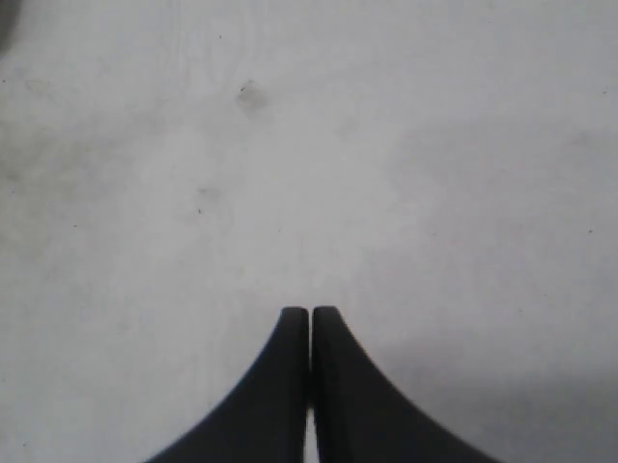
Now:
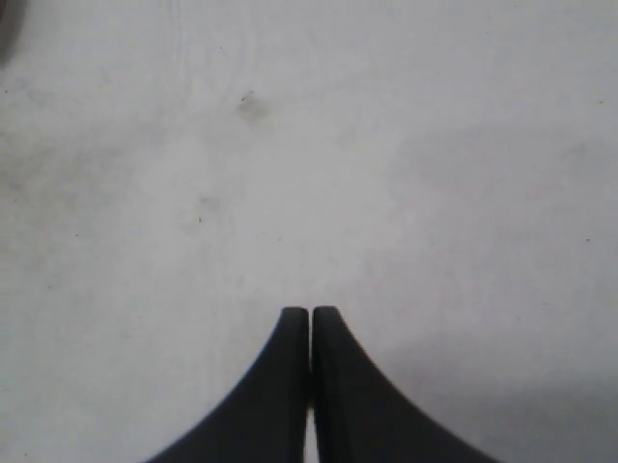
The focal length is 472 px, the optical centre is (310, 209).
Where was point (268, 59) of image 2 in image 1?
[269, 48]
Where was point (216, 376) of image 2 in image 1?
[214, 369]
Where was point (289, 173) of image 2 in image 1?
[288, 164]
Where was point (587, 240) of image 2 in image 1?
[590, 234]
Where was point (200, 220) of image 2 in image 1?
[198, 212]
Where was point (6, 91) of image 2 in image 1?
[3, 80]
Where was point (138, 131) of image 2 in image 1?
[136, 121]
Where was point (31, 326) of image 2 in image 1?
[28, 318]
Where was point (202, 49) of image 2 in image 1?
[201, 38]
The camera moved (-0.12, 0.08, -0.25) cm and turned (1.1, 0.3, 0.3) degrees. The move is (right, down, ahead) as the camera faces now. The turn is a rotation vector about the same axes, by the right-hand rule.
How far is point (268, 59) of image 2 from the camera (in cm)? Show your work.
Match in image 1: (269, 48)
Lens distortion: small
Without the rotation = (269, 48) rotated by (-1.1, -0.3, -0.3) degrees = (266, 58)
Disparity in x = 266 - 268 = -2 px, too small to triangulate
Estimated depth ≈ 27.6 cm
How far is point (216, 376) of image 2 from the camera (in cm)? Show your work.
Match in image 1: (214, 369)
Lens distortion: small
Without the rotation = (214, 369) rotated by (-1.1, -0.3, -0.3) degrees = (212, 380)
Disparity in x = 212 - 216 = -4 px, too small to triangulate
Estimated depth ≈ 18.0 cm
